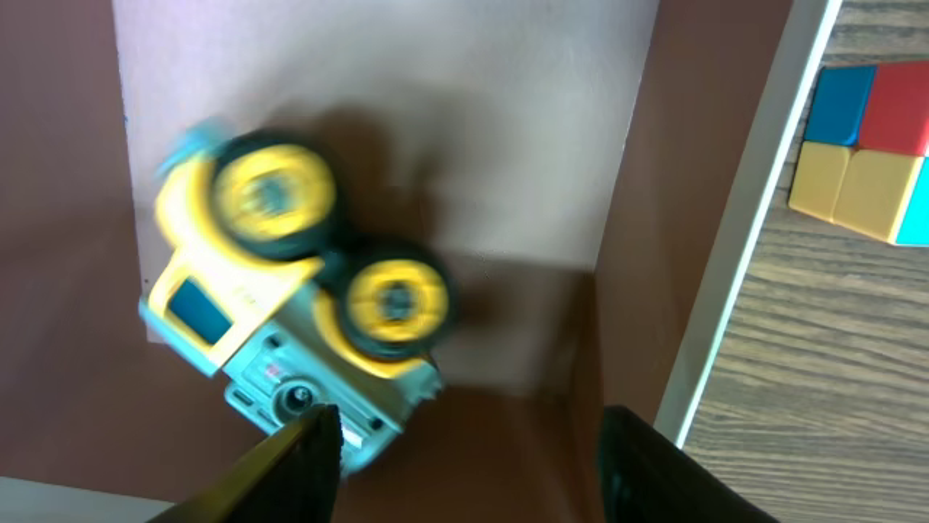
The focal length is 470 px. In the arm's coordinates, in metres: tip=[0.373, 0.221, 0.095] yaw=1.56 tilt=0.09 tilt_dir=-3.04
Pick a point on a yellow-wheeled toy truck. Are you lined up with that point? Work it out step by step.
Yellow-wheeled toy truck: pixel (301, 304)
Where the gripper would land: (464, 262)
Offset right in the image ≈ -0.044 m
Offset up in the image ≈ 0.010 m (measured in the arm's xy plane; from this camera angle, the point appears below the landing spot)
Image right, in the arm's axes = (cos(yaw), sin(yaw)) = (cos(1.56), sin(1.56)) = (0.011, 1.000)
Image up, in the arm's axes = (-sin(yaw), cos(yaw)) = (-1.000, 0.011)
Move = offset right · image right + offset up · image up = -0.044 · (0.011, 1.000) + 0.010 · (-1.000, 0.011) = (-0.010, -0.044) m
New position = tip + move = (0.373, 0.221) + (-0.010, -0.044) = (0.363, 0.177) m
Length of the move = √((-0.010)² + (-0.044)²) = 0.045 m
Lined up (within 0.02 m)? 0.045 ≥ 0.02, so no
